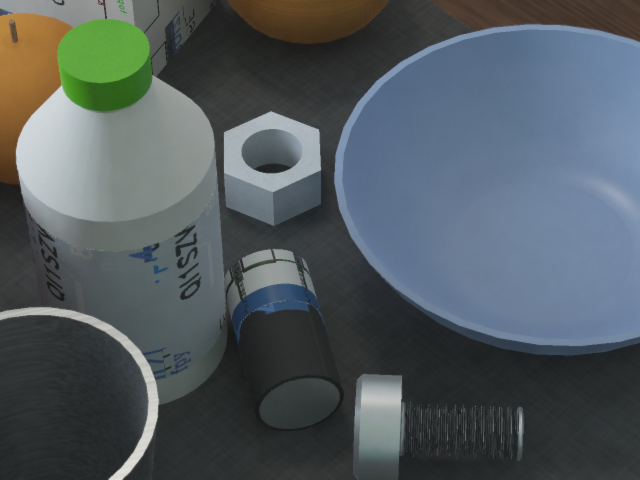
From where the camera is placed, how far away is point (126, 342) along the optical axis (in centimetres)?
63.0

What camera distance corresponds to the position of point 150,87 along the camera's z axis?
0.659 metres

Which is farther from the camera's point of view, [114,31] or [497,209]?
[497,209]

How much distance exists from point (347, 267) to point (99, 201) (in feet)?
0.498

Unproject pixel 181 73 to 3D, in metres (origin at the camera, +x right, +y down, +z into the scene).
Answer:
(-0.059, -0.071, 0.853)

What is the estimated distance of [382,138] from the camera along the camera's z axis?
78.4 cm

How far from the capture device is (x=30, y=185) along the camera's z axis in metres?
0.668

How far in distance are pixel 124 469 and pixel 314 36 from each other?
0.288m

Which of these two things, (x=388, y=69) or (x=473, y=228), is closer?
(x=473, y=228)

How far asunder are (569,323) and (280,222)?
0.407ft

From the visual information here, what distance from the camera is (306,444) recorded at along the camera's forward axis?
72.6cm

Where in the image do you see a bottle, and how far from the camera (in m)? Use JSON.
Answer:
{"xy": [127, 205], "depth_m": 0.658}

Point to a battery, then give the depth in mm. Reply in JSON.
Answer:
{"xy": [282, 340], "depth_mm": 716}

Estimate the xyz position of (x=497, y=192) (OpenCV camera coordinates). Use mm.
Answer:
(72, -19, 801)

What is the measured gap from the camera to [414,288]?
74.9cm

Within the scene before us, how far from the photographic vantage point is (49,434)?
676 mm

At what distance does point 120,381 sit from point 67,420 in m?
0.038

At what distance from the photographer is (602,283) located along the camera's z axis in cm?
77.0

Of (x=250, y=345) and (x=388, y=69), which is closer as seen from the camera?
(x=250, y=345)
